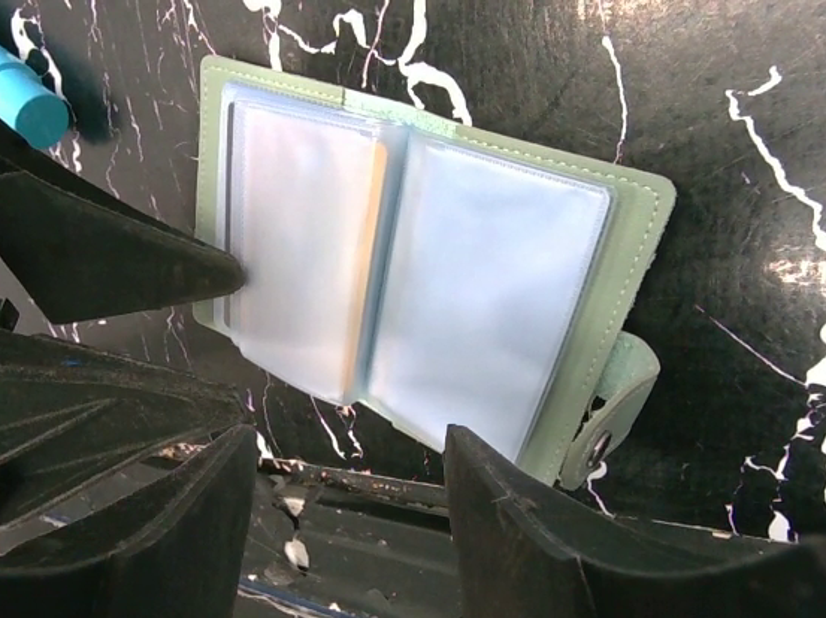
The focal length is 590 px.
Operator: Is the perpendicular distance from the grey-green bifold card holder seen at (445,269) to the gripper's pointing axis greater than 0.01m? Reply YES or NO.
Robot: YES
Operator: In the image, is the blue cylinder seen at (14,93) down or up with respect to the grey-green bifold card holder seen at (445,269)?
Robot: up
Operator: Going sideways, which direction moves the gripper away from the blue cylinder seen at (14,93): right or left?
Robot: right
